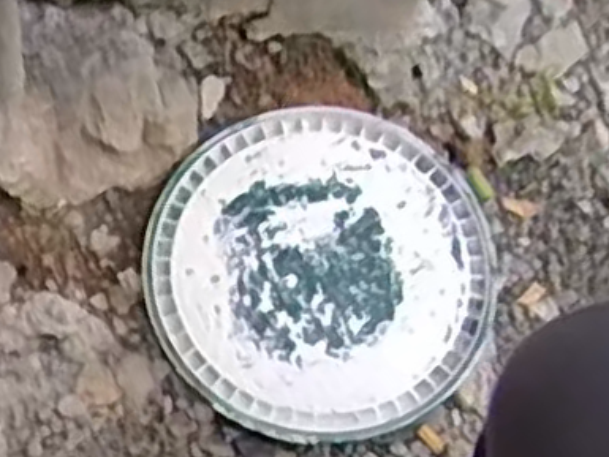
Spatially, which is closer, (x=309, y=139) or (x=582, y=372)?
(x=582, y=372)

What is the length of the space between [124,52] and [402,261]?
0.988 ft

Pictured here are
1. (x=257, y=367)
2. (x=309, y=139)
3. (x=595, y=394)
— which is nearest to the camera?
(x=595, y=394)

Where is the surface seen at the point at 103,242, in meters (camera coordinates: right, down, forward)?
(-0.180, 0.012, 0.911)

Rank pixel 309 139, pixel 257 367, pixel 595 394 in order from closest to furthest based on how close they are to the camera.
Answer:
pixel 595 394 < pixel 257 367 < pixel 309 139

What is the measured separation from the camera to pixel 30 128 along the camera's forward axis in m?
0.87

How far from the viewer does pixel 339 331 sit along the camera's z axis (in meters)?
0.88

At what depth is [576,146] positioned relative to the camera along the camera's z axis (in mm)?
994

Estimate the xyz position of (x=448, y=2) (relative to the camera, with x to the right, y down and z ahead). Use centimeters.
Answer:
(13.6, -21.9, 106.0)

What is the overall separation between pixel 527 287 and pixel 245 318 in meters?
0.25

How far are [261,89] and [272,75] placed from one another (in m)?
0.02

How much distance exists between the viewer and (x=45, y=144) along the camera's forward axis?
0.88 m

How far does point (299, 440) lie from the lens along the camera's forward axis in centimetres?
84.2

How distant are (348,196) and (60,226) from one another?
0.26 metres

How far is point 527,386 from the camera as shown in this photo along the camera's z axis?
0.45 meters

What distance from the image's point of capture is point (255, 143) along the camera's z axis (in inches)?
37.40

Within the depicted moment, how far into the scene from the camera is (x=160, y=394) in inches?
34.05

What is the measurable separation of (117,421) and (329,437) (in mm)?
180

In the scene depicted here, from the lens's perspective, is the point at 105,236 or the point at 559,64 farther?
the point at 559,64

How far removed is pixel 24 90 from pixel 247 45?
0.21 meters

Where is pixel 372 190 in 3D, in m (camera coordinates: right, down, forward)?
(0.058, -0.032, 0.934)

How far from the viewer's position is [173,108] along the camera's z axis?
922 mm

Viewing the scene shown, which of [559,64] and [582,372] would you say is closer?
[582,372]
